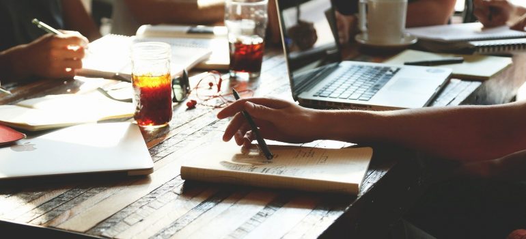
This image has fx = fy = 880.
In the depth comparison of the dark eyeglasses located at (x=175, y=87) and the lined notebook page located at (x=282, y=167), the closer one is the lined notebook page.
Seen from the camera, the tall drinking glass located at (x=151, y=84) lies at a depth of 118.0 cm.
The range from the camera to the black pen located at (x=255, y=131) is 107.4 cm.
The longest measurement of the lined notebook page located at (x=282, y=167) is around 21.0 cm.
The real-world width of the tall drinking glass located at (x=151, y=84) is close to 5.2 cm.
Taking its longest dimension, the tall drinking glass located at (x=151, y=84) measures about 11.5 cm.
The width of the black pen located at (x=255, y=131) is 0.8 cm.
